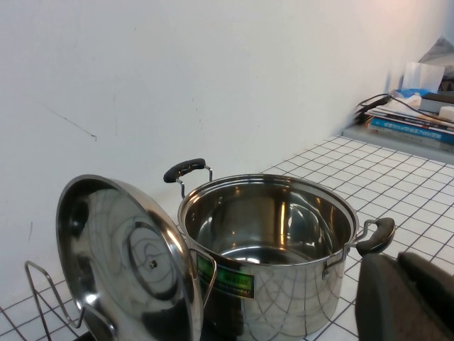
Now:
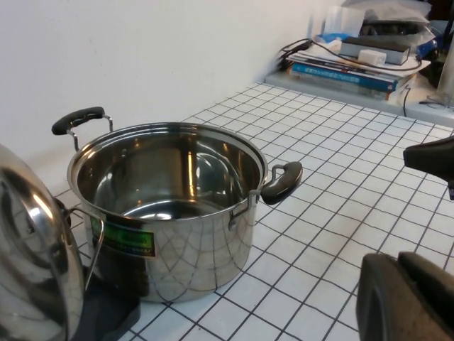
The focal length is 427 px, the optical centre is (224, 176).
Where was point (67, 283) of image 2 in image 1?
[193, 313]
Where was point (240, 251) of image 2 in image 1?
[329, 301]
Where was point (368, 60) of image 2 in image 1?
[449, 116]
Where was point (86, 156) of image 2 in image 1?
[192, 201]
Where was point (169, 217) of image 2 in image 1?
[258, 261]
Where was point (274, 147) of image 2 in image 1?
[356, 200]
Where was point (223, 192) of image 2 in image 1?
[312, 244]
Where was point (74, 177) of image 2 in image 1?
[182, 219]
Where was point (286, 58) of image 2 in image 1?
[365, 113]
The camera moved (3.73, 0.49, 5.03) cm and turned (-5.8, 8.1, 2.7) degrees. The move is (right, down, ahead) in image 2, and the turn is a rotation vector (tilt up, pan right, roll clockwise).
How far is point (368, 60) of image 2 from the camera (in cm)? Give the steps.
Match in image 1: (449, 116)
Lens distortion: small
Without the rotation = (449, 116) rotated by (5.8, -8.1, -2.7) degrees = (376, 67)
Parallax in x = 376 - 368 = 8 px, too small to triangulate
Estimated depth: about 99.5 cm
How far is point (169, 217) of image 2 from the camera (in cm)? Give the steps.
Match in image 1: (258, 261)
Lens distortion: small
Without the rotation = (258, 261) rotated by (5.8, -8.1, -2.7) degrees = (200, 216)
Parallax in x = 200 - 169 = 31 px
Pixels from centre = 200 - 224 = -24 px
Depth = (focal length * move right - pixels from centre * move ahead) / parallax = (427 * 3.73 - (-24) * 5.03) / 31 = (1592.71 - (-120.72)) / 31 = 1713.43 / 31 = 55.3 cm
